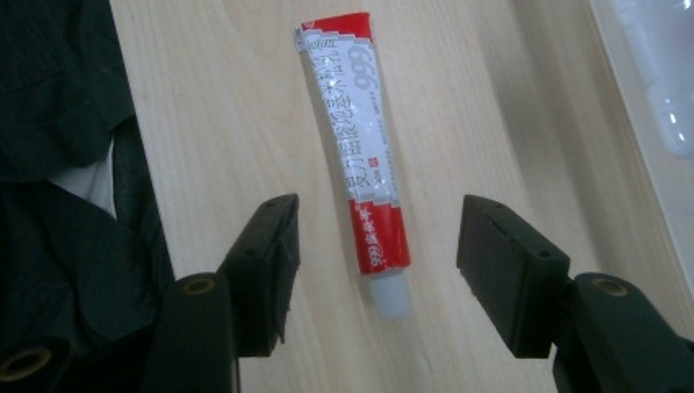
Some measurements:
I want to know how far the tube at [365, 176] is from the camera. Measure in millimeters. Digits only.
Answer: 135
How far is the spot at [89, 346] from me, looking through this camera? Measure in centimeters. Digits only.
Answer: 23.1
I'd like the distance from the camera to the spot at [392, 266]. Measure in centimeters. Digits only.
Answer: 13.2
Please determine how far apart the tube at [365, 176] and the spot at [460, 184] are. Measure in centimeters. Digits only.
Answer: 4.8
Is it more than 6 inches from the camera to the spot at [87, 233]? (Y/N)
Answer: Y.
